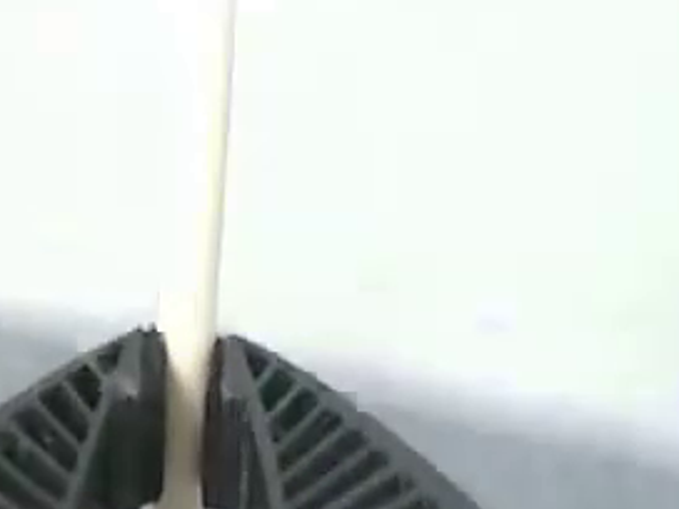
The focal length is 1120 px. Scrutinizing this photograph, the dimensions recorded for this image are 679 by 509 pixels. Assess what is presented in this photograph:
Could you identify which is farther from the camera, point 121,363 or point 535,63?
point 535,63

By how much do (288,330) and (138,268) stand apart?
0.069m

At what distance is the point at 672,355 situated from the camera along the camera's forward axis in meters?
0.443

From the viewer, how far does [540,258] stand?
0.440m

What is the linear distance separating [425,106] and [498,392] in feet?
0.394

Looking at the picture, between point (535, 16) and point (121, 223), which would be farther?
point (121, 223)

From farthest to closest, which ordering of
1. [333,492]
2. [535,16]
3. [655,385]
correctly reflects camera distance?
1. [655,385]
2. [535,16]
3. [333,492]

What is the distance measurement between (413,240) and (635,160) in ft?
0.292

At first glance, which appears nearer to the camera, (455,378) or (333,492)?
(333,492)

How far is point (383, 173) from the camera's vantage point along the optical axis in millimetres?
438

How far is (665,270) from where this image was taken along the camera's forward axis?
0.431 meters

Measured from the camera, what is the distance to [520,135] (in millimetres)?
422

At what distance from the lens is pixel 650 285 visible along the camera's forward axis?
17.11 inches

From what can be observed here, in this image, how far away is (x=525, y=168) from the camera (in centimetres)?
42.7

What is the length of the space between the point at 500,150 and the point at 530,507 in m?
0.127

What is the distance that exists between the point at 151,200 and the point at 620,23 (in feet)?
0.648

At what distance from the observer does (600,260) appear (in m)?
0.435

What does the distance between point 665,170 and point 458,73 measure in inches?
3.23

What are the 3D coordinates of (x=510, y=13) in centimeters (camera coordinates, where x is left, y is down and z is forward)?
(-6.2, -8.7, 40.3)

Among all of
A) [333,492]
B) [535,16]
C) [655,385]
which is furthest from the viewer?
[655,385]

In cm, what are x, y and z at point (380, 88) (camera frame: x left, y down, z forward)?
(-1.6, -6.3, 42.4)

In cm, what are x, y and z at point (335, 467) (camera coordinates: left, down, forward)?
(0.0, 1.9, 10.4)

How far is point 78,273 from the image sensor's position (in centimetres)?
48.4
